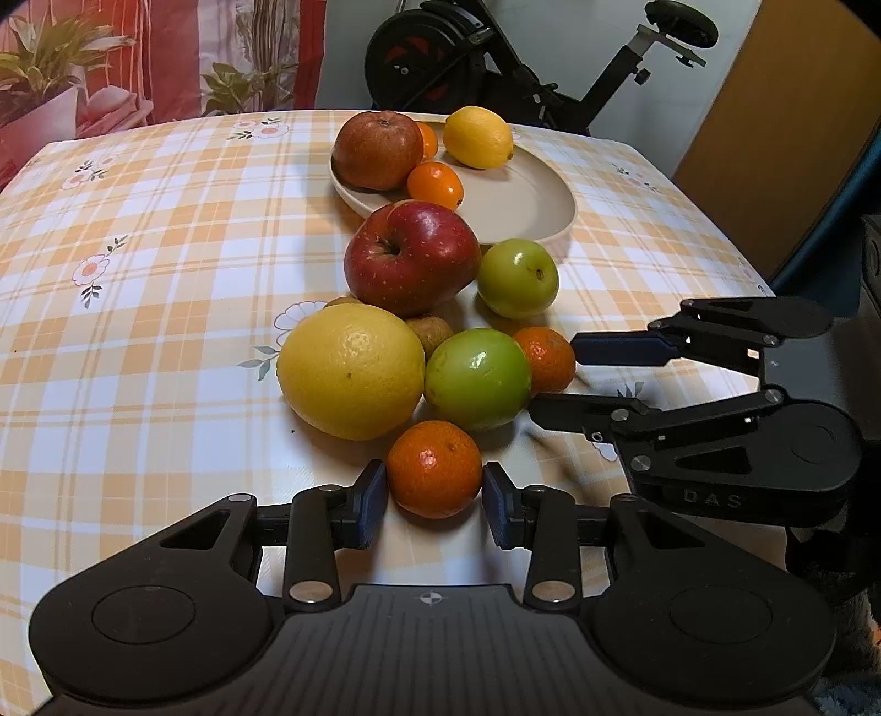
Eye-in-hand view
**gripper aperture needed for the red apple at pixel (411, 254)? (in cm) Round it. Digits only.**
7

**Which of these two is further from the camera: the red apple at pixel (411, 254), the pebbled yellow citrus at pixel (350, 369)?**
red apple

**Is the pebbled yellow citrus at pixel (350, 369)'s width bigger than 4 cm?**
Yes

